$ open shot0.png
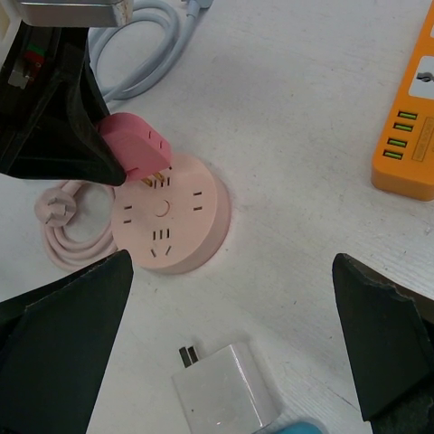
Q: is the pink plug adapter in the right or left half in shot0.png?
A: left
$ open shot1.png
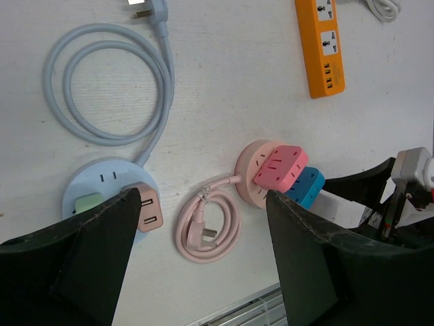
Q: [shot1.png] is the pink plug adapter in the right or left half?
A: right
